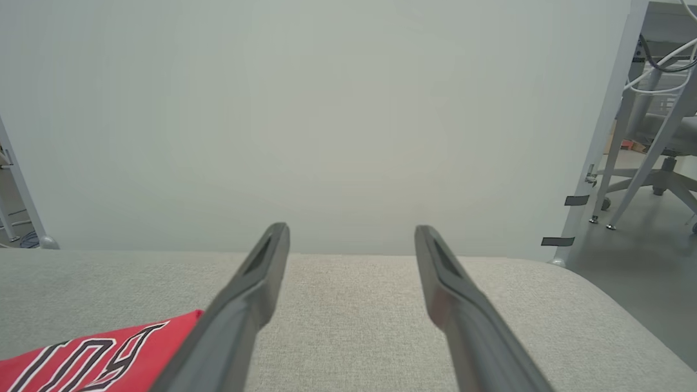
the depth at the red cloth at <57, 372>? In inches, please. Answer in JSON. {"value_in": 7.9}
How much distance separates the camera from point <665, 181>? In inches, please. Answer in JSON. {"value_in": 58.5}
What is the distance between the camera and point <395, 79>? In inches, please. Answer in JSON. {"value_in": 21.5}
